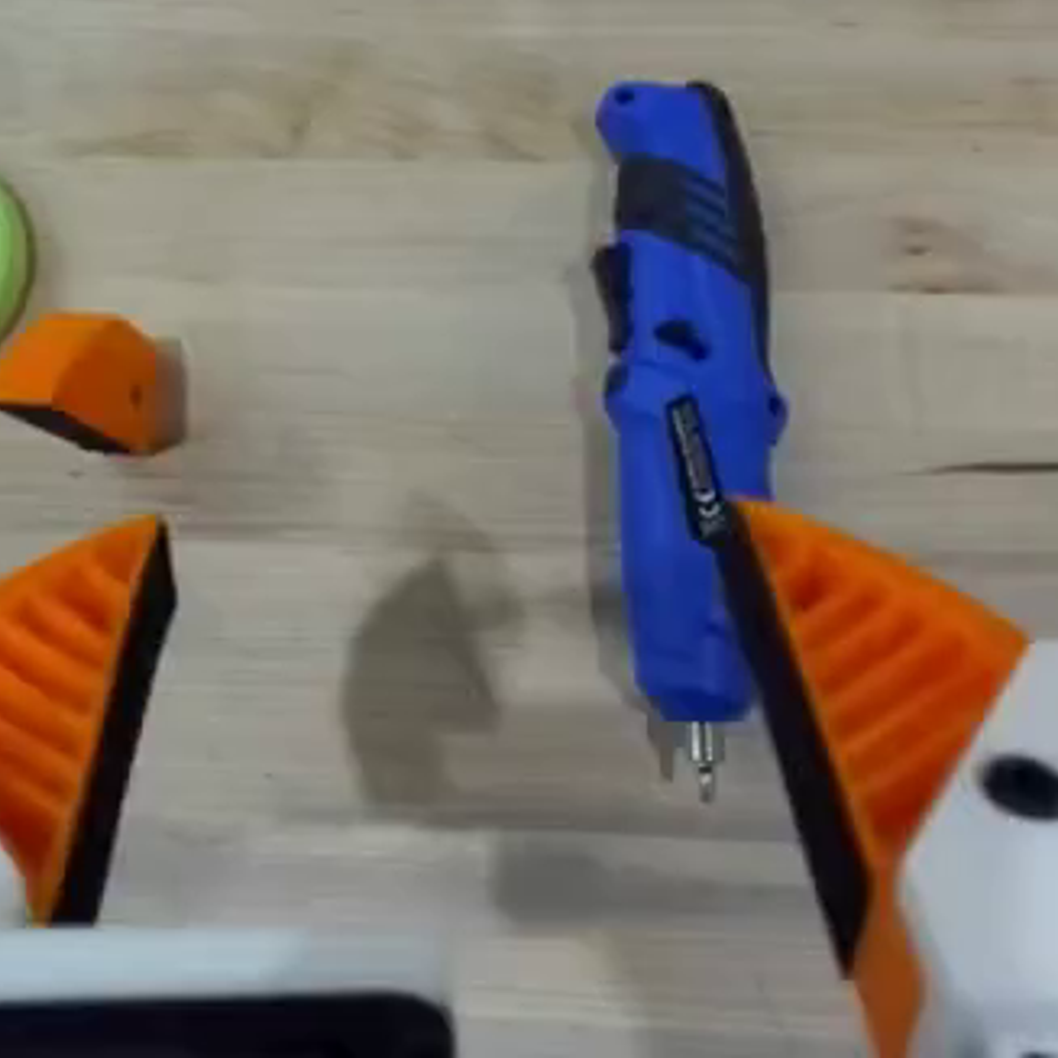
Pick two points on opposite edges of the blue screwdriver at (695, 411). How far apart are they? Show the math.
Physical span ≈ 20.0 cm
Endpoints: (665, 85), (725, 723)
Apparent span = sqrt((725 - 665)^2 + (723 - 85)^2) = 641 px
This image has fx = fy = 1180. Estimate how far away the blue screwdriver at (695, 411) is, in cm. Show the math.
Distance from the camera = focal length * physical span / apparent span = 1180 * 20.0 / 641 = 36.8 cm
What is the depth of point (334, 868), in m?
0.383
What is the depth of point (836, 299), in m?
0.400
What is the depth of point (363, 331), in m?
0.410
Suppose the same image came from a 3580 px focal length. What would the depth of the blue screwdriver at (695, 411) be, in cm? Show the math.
Distance from the camera = focal length * physical span / apparent span = 3580 * 20.0 / 641 = 111.7 cm
